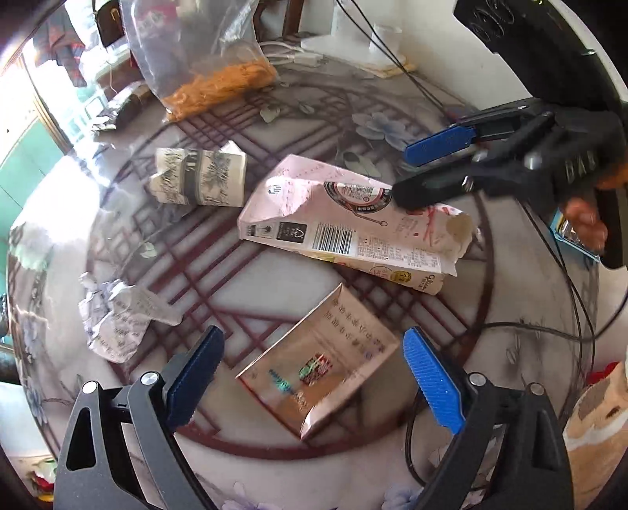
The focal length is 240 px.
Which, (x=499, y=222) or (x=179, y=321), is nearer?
(x=179, y=321)

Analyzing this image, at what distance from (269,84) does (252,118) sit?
0.097 metres

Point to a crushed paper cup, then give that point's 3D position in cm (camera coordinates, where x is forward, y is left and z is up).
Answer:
(200, 179), at (16.6, 8.9, 6.7)

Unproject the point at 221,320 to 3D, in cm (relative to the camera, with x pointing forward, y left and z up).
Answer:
(16.3, 6.7, -4.1)

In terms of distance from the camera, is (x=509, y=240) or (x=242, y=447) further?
(x=509, y=240)

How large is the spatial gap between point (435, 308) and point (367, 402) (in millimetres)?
91

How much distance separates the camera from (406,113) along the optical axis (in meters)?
0.273

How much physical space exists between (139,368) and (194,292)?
0.083 meters

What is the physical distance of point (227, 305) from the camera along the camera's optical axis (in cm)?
16.7

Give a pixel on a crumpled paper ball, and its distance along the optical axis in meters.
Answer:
(118,318), 0.114 meters

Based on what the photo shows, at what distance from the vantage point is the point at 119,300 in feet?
0.384

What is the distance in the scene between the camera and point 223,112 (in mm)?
251

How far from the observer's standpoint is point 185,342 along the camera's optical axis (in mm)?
154

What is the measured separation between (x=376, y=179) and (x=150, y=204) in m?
0.227

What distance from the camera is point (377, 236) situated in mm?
165

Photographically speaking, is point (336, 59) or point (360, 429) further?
point (336, 59)

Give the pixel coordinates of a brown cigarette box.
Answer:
(318, 365)

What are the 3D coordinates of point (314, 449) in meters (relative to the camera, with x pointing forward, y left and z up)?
(0.133, 0.000, -0.130)

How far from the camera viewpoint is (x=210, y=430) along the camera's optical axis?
0.131 meters

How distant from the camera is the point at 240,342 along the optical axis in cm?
15.8
